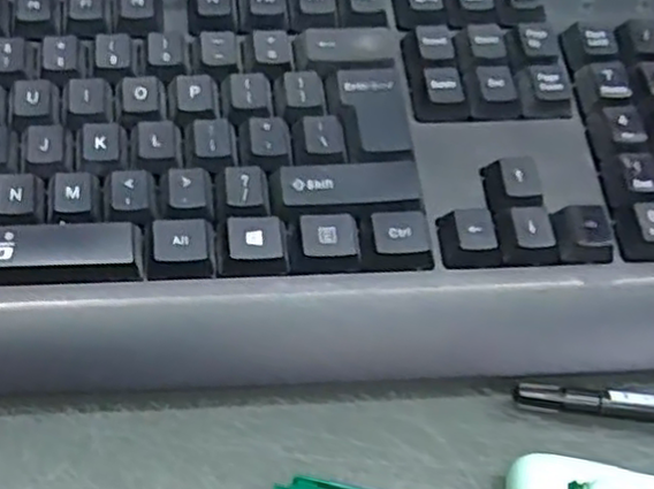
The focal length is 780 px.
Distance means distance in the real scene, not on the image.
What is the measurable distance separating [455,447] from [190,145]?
0.133m

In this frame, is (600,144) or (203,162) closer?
(203,162)

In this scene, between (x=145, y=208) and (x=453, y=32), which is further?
(x=453, y=32)

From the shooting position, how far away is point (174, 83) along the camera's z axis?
0.274 m

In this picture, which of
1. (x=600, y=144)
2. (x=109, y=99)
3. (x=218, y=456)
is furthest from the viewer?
(x=600, y=144)

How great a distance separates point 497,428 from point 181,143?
0.142 metres

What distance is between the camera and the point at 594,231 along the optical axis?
0.280 m

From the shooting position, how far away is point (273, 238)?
10.05 inches

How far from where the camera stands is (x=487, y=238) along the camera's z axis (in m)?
0.269

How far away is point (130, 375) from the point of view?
23.8 cm

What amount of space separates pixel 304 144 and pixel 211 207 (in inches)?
1.62

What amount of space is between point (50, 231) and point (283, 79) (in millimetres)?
100

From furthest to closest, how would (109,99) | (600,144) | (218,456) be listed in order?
(600,144), (109,99), (218,456)

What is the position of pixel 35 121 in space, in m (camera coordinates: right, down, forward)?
(-0.101, -0.043, 0.257)

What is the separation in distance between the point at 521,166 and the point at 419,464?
0.351 feet

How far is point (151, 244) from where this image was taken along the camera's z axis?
24.5 cm

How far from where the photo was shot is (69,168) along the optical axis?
253 mm

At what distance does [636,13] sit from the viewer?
1.078ft

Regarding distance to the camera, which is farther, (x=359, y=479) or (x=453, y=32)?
(x=453, y=32)

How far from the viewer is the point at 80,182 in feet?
0.822

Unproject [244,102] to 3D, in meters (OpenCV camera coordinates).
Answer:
(-0.030, -0.049, 0.275)

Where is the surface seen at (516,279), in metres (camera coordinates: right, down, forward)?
(0.060, 0.012, 0.277)

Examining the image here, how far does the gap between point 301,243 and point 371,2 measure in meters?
0.106
